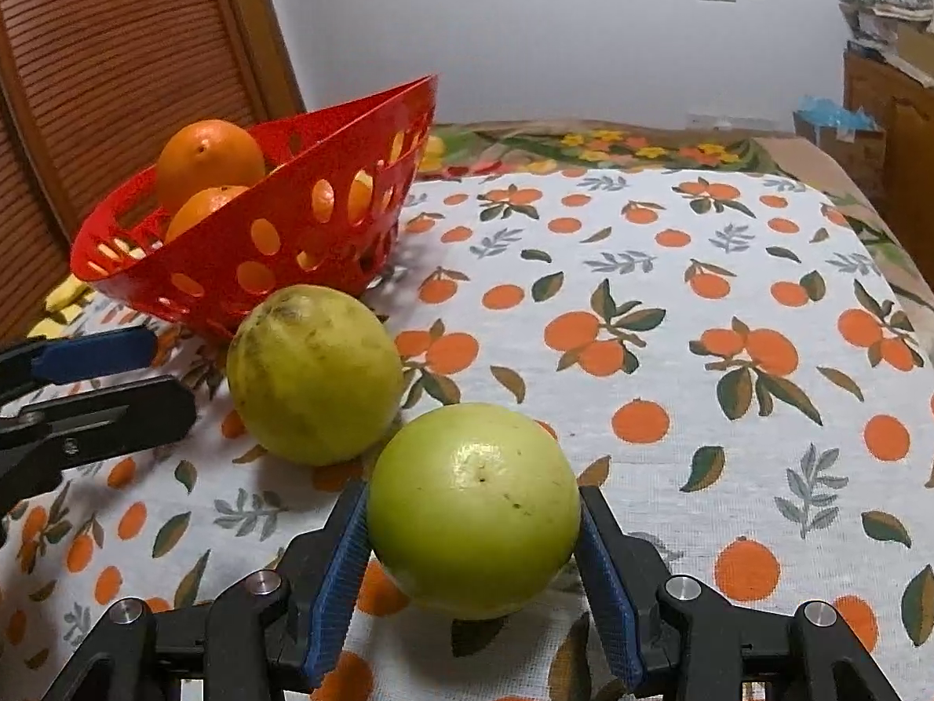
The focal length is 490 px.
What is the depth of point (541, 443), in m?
0.10
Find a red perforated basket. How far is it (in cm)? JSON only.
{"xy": [259, 244], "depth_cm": 17.8}
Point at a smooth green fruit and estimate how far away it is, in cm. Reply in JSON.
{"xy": [311, 361], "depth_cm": 14.4}
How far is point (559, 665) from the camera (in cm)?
11.1
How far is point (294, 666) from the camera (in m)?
0.06
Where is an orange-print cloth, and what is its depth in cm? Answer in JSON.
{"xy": [721, 361], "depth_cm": 17.6}
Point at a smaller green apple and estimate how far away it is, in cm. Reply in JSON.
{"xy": [473, 503], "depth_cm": 8.7}
